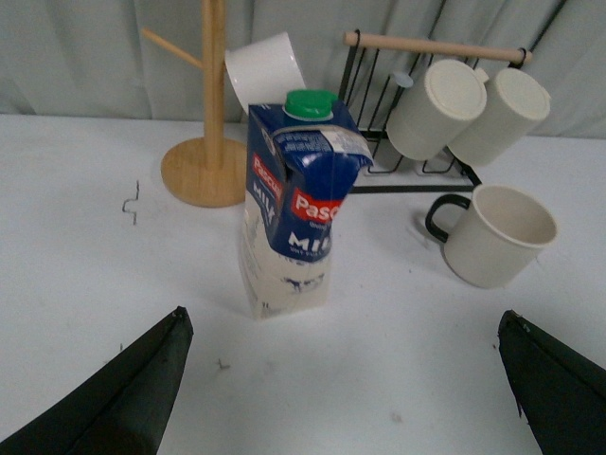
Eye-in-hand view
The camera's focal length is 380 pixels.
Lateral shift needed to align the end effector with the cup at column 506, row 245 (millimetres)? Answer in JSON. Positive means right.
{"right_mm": 188}

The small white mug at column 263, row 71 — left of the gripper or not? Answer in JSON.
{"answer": true}

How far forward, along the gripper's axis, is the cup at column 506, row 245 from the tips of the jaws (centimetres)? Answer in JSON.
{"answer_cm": 23.1}

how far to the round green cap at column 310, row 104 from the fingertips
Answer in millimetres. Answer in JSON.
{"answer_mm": 166}

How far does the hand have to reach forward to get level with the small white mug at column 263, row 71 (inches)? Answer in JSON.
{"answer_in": 12.3}

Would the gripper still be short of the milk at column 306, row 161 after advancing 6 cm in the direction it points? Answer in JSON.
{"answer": true}

